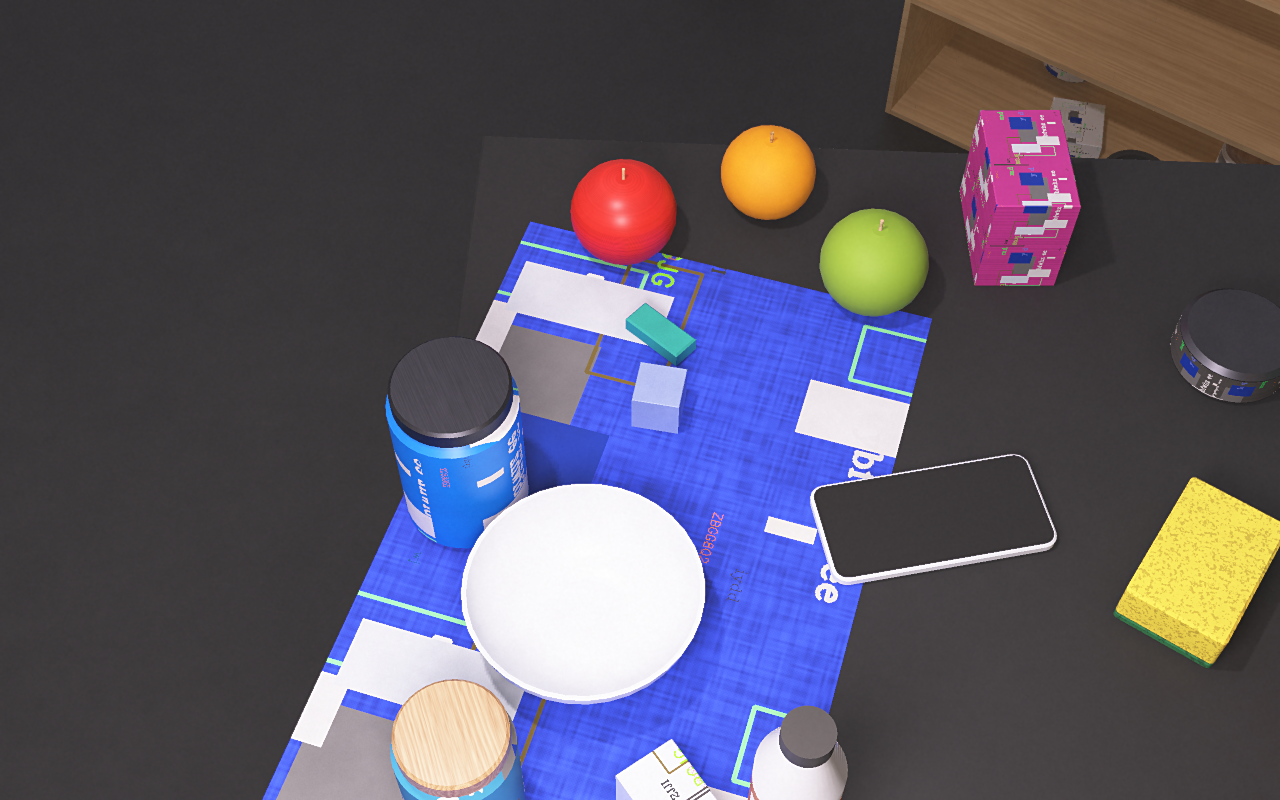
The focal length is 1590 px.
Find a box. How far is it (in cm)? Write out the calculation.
Position in the image: (1018, 197)
Endpoints: (1020, 110), (1020, 285)
Size in pixels = 285 - 110 = 175 px
True size ≈ 13.1 cm
Distance = focal length · true size / size in pixels = 1590 · 13.1 / 175 = 119.0 cm
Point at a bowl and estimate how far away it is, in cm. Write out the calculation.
Position in the image: (583, 593)
Endpoints: (461, 594), (704, 594)
Size in pixels = 704 - 461 = 243 px
True size ≈ 15.6 cm
Distance = focal length · true size / size in pixels = 1590 · 15.6 / 243 = 102.1 cm
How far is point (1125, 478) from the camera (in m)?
1.122
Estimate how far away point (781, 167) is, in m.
1.205
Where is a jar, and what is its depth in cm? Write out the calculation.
Position in the image: (456, 745)
Endpoints: (392, 739), (516, 739)
Size in pixels = 516 - 392 = 124 px
True size ≈ 6.9 cm
Distance = focal length · true size / size in pixels = 1590 · 6.9 / 124 = 88.5 cm
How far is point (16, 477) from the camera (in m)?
1.957
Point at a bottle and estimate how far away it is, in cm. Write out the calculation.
Position in the image: (800, 759)
Endpoints: (756, 753), (843, 753)
Size in pixels = 843 - 756 = 87 px
True size ≈ 4.8 cm
Distance = focal length · true size / size in pixels = 1590 · 4.8 / 87 = 87.7 cm
